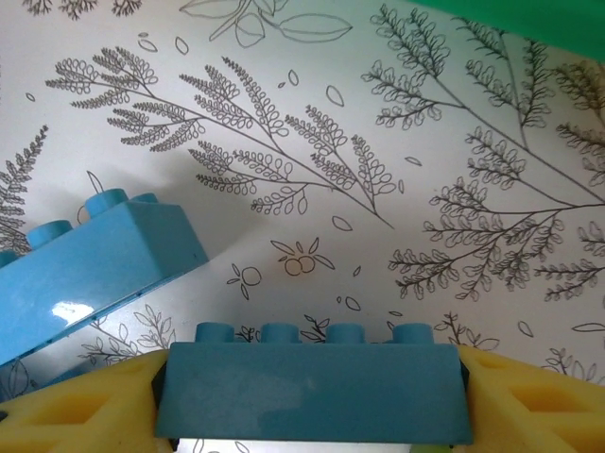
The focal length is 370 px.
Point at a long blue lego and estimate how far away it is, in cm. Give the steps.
Pixel: (345, 389)
Endpoints: (165, 378), (462, 384)
Span in pixels = sqrt((462 - 165)**2 + (384 - 378)**2) = 297 px
Actual span ~ 6.1 cm
Distance = focal length * actual span / span in pixels = 370 * 6.1 / 297 = 7.6 cm
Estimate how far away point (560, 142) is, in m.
0.104
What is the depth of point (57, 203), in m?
0.112
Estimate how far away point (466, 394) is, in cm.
7.6
